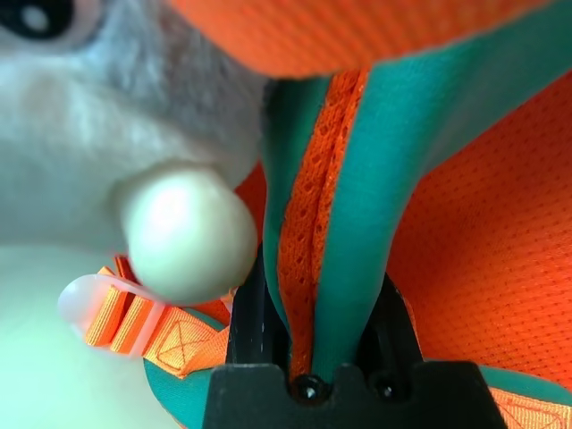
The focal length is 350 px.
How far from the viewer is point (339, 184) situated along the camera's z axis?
61 mm

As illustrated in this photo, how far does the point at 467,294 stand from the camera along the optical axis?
0.413 ft

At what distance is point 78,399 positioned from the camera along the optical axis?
0.18 metres

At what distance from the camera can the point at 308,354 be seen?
3.22 inches

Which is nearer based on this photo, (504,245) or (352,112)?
(352,112)

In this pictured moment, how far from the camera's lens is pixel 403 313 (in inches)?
3.14

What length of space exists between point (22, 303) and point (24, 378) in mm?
45

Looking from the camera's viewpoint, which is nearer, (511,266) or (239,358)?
(239,358)

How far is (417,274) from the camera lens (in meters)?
0.13

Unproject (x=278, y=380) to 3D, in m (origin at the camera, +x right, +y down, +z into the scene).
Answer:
(0.000, 0.030, 0.063)

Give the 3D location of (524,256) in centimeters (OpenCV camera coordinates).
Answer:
(8.2, 1.4, 11.7)

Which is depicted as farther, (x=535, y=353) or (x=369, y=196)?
(x=535, y=353)

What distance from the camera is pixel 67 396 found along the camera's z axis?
18.4 centimetres

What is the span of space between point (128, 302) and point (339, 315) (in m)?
0.10

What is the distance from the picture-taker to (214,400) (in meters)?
0.06

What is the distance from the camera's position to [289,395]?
0.06 m

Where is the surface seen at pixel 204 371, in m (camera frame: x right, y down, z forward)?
(-0.030, 0.062, 0.138)

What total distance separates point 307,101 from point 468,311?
0.352 ft

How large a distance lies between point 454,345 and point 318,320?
0.273 ft

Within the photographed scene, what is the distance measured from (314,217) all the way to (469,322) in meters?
0.10

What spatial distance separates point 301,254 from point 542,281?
0.317 feet
